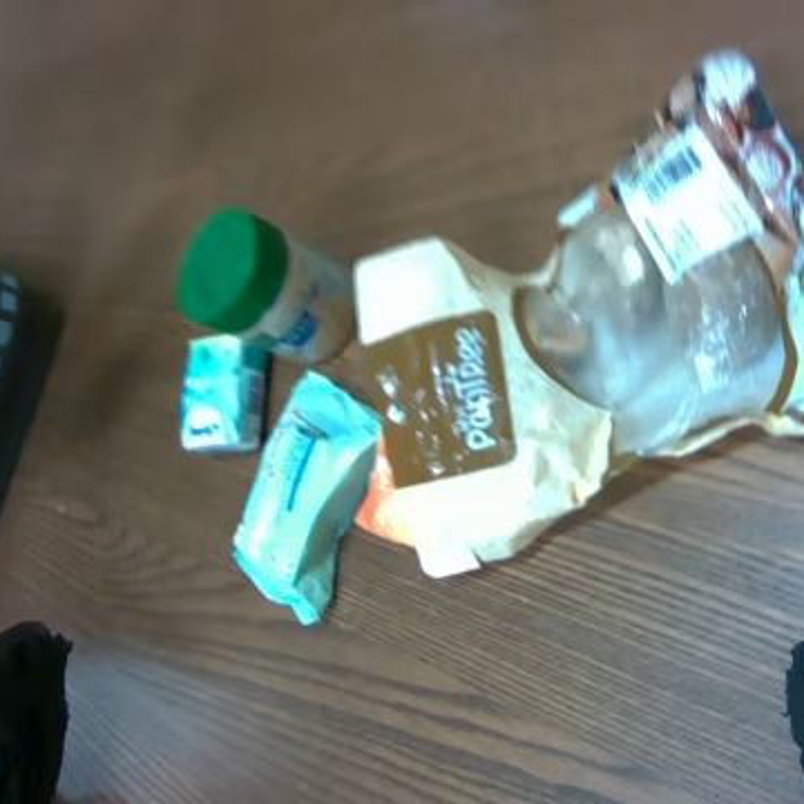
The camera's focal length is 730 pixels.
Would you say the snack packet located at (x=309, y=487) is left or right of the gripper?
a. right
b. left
b.
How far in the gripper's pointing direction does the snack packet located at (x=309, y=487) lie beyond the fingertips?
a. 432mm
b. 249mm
b.
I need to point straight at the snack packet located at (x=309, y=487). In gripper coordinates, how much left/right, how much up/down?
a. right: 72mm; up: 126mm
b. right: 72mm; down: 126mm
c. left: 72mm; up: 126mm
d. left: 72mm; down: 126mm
d.
